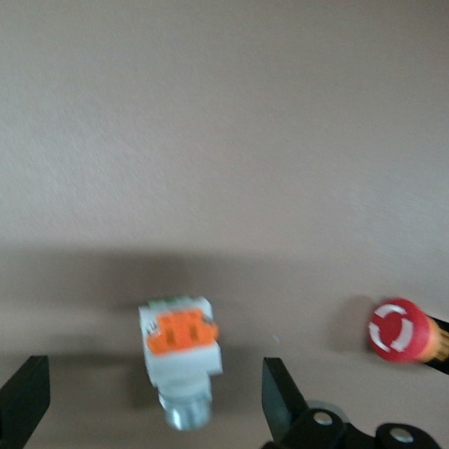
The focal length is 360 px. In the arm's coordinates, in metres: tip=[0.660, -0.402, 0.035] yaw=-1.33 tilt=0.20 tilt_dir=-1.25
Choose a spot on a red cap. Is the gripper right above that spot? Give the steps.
Red cap: pixel (398, 326)
Where the gripper would land: (152, 351)
Offset right in the image: about 0.147 m
Offset up in the image: about -0.002 m
Image right, in the arm's axes = (cos(yaw), sin(yaw)) = (cos(-1.33), sin(-1.33)) = (0.238, -0.971)
Image up, in the arm's axes = (-sin(yaw), cos(yaw)) = (0.971, 0.238)
Move = offset right * image right + offset up * image up = 0.147 * (0.238, -0.971) + (-0.002) * (0.971, 0.238) = (0.033, -0.143) m
Target = tip + move = (0.660, -0.402) + (0.033, -0.143) = (0.693, -0.545) m
Length of the move = sqrt(0.033^2 + (-0.143)^2) = 0.147 m
Lined up (within 0.02 m)? 0.147 >= 0.02, so no
